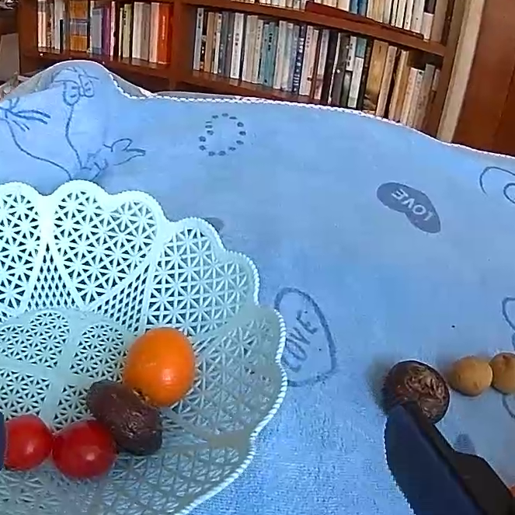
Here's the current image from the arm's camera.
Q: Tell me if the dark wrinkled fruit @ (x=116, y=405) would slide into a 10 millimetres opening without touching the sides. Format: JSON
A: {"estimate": false}
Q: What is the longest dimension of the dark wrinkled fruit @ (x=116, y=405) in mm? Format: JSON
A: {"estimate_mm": 40}
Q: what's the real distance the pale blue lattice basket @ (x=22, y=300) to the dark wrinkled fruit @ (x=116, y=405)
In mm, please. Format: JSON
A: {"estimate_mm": 111}
